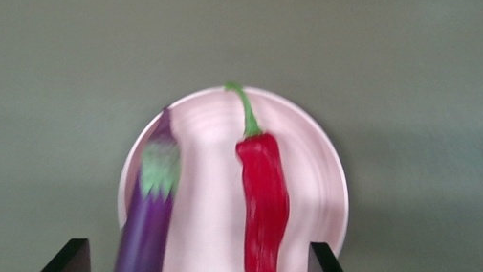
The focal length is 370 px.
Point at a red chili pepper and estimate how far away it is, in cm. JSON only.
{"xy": [268, 204], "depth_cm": 30.5}
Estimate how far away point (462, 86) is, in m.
0.329
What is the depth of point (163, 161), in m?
0.304
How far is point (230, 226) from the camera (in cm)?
34.3
